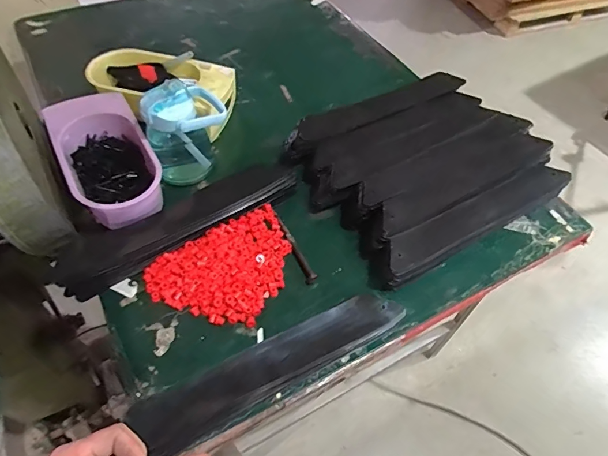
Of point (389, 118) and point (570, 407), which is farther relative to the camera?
point (570, 407)

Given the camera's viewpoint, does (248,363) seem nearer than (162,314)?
Yes

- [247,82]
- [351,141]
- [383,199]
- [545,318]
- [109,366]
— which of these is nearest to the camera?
[383,199]

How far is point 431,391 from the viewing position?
4.505 ft

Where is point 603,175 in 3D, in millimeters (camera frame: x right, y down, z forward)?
(1444, -254, 2004)

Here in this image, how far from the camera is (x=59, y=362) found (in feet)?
3.03

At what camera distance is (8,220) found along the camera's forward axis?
58.4 centimetres

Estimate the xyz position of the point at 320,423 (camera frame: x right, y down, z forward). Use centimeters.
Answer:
(5.2, 61.5, 128.7)

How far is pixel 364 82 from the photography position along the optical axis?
1.10 metres

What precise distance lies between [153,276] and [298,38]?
31.86 inches

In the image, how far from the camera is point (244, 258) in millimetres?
689

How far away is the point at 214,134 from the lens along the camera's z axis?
34.47 inches

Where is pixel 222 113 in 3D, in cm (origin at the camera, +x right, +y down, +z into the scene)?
(-14.6, -20.6, 76.9)

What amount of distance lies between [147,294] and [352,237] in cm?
35.3

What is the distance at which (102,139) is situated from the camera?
2.643 ft

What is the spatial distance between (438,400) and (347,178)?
3.154ft

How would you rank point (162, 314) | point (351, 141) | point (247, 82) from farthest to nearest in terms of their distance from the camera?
point (247, 82), point (351, 141), point (162, 314)

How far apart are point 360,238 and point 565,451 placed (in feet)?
3.55

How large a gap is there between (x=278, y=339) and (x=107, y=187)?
418mm

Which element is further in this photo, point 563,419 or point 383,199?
point 563,419

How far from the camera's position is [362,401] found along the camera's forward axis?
1328 mm

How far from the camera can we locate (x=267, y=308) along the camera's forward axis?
661 millimetres

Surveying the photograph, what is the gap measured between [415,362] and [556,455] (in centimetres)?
48.7
